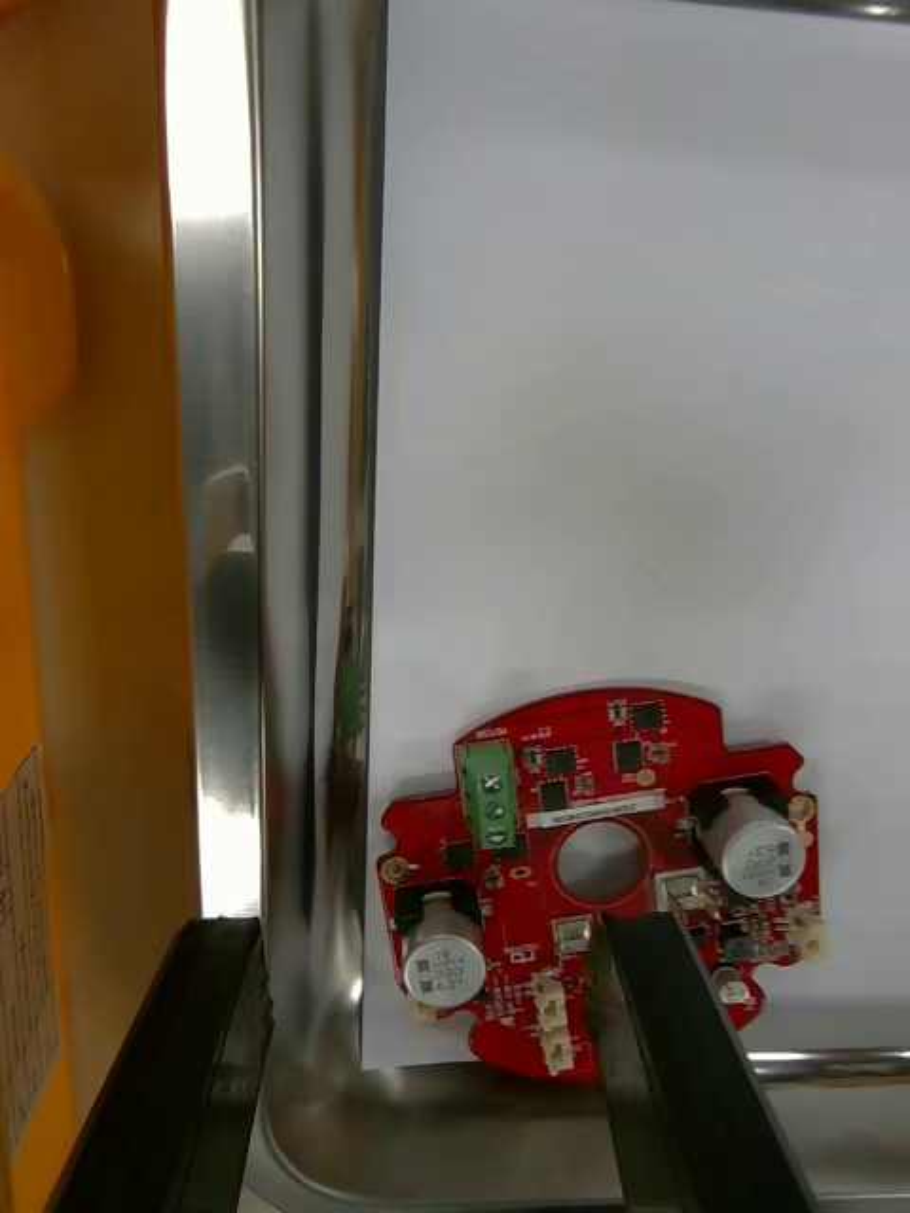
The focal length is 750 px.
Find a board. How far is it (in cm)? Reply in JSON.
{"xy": [600, 863], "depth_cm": 15.5}
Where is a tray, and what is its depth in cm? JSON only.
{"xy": [302, 474], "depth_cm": 11.5}
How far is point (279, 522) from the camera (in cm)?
11.1
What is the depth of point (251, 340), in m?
0.10
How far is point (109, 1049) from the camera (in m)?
0.16
